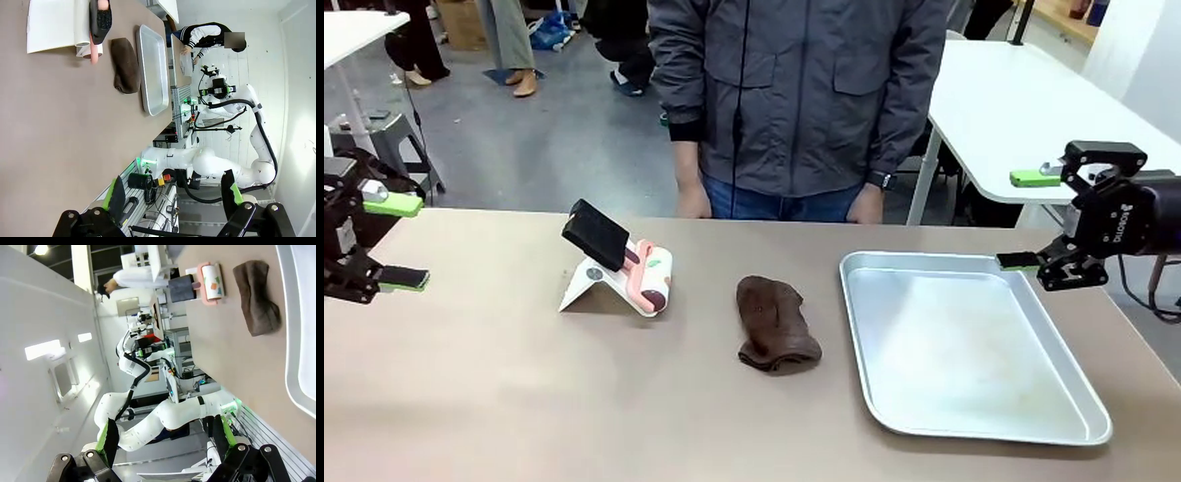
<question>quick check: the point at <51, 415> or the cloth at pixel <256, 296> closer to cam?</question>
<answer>the cloth at pixel <256, 296></answer>
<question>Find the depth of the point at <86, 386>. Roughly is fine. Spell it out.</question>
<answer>three hundred ninety-three centimetres</answer>
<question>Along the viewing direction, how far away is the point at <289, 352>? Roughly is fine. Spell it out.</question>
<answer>twenty-five centimetres</answer>
